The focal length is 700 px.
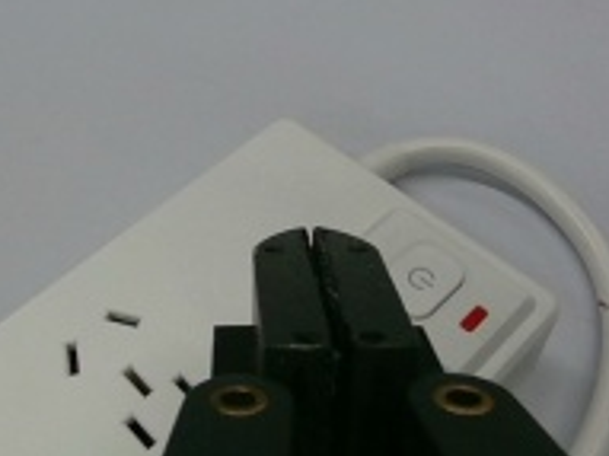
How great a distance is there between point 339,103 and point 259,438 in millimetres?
168

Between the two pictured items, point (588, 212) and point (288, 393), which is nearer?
point (288, 393)

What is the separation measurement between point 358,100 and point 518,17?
68 mm

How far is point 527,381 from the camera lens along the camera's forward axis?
165 mm

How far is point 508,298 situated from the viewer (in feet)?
0.486

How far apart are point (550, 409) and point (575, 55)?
0.409 ft

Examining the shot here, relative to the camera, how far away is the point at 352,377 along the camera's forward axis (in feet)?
0.250

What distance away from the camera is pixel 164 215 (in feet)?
0.541

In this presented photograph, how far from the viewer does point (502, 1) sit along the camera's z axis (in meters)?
0.251

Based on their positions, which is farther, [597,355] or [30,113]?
[30,113]

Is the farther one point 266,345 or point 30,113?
point 30,113

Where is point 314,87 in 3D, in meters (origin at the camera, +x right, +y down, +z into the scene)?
(0.003, -0.045, 0.226)

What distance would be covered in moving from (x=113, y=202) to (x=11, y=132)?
49 millimetres

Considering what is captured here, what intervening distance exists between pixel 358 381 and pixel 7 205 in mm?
155

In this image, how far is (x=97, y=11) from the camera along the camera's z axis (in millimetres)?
255

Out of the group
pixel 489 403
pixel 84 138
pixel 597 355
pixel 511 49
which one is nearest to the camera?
pixel 489 403

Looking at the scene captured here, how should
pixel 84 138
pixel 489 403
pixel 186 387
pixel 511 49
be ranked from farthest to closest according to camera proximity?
1. pixel 511 49
2. pixel 84 138
3. pixel 186 387
4. pixel 489 403

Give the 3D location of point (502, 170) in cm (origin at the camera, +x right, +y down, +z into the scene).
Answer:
(5.4, -1.6, 19.7)

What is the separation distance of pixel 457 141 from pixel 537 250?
0.038 meters

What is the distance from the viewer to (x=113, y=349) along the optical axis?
5.63 inches

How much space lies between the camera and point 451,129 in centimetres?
21.4

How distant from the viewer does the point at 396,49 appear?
0.237 metres

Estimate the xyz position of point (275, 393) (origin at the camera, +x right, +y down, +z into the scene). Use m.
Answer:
(-0.003, 0.017, 0.072)
